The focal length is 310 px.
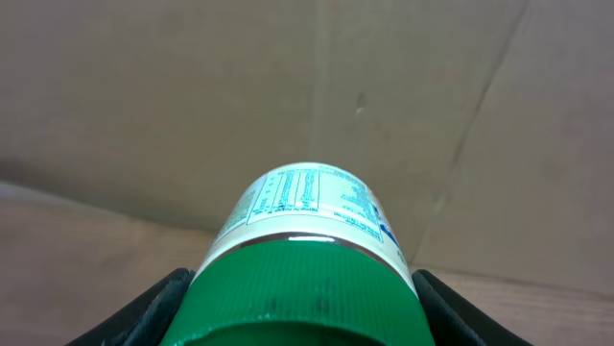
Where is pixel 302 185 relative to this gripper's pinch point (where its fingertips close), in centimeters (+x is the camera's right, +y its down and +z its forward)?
(0.0, -3.0, 1.0)

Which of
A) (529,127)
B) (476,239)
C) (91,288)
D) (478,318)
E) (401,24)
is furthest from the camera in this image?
(91,288)

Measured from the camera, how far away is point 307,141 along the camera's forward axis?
31.5 cm

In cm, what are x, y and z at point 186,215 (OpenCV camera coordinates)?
(-16.9, 6.3, 44.6)

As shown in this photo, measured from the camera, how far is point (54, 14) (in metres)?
0.284

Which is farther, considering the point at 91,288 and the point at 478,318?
the point at 91,288

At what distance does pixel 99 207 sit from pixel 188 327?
51.6 cm

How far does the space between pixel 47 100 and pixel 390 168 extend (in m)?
0.398

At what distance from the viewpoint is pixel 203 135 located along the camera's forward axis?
340 millimetres

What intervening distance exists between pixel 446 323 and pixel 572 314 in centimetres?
42.1

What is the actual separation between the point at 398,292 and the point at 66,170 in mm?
520

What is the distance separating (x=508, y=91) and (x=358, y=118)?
11.9cm

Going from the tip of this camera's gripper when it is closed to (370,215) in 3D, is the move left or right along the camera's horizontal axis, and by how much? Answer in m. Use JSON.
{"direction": "right", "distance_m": 0.021}

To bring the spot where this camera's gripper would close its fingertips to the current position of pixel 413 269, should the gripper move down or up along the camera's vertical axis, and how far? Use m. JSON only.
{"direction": "down", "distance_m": 0.094}

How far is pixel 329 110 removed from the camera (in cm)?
28.5

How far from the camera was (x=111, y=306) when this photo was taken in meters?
0.369

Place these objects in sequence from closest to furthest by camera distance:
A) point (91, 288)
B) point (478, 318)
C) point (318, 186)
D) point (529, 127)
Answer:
point (478, 318) < point (318, 186) < point (529, 127) < point (91, 288)

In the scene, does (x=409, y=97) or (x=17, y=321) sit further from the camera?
(x=17, y=321)

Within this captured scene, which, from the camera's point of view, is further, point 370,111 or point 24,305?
point 24,305

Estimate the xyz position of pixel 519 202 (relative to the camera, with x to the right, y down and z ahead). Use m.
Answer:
(0.215, 0.031, 0.308)

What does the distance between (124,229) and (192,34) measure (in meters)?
0.324

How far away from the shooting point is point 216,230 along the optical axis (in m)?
0.451

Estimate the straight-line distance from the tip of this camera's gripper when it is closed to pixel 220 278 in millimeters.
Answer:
30

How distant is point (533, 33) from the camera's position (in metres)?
0.211

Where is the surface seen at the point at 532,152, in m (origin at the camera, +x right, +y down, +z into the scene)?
(0.200, -0.017, 0.270)

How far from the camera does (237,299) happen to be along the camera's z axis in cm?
6.7

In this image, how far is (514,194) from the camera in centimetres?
30.4
